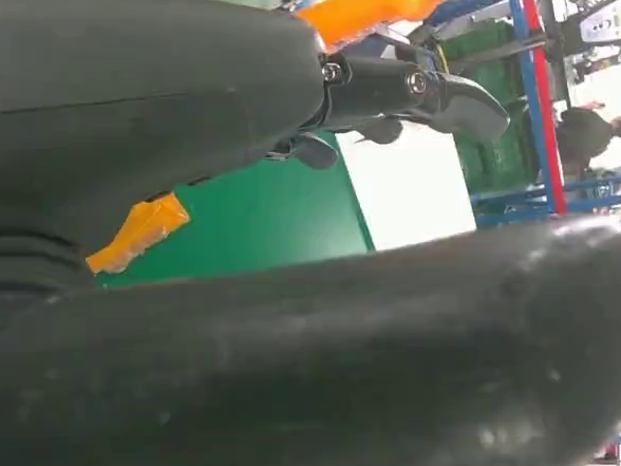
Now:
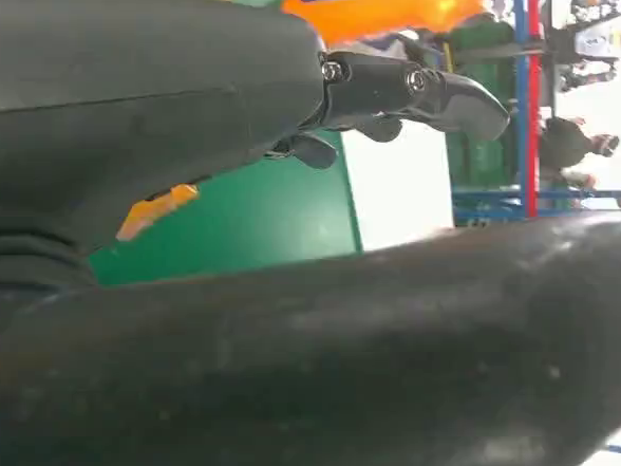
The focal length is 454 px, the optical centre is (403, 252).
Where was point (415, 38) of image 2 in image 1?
[406, 42]
